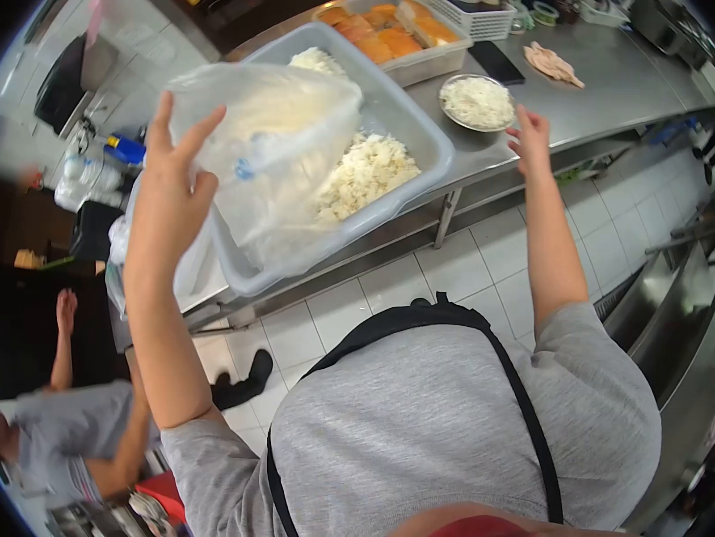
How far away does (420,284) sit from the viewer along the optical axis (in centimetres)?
127.3

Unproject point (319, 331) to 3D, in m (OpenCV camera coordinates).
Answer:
(-0.198, 0.324, 1.384)

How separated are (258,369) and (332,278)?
693mm

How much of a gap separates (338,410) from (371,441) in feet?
0.121

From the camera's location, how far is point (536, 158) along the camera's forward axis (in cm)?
29.3

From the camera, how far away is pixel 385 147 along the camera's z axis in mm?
450

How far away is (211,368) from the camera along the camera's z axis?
147.2 centimetres

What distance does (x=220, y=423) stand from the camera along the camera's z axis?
240mm

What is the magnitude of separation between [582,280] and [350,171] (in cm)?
39.7

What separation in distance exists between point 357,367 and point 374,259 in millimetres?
1097

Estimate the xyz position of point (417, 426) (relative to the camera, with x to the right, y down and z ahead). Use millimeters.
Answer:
(40, 106, 160)

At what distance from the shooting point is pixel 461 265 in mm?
1237

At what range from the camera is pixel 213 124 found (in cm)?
18.0

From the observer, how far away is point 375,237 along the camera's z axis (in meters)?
0.834

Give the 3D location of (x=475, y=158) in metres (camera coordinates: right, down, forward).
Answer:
(0.212, -0.200, 0.438)

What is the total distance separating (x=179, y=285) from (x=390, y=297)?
0.939m

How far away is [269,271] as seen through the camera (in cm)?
34.5
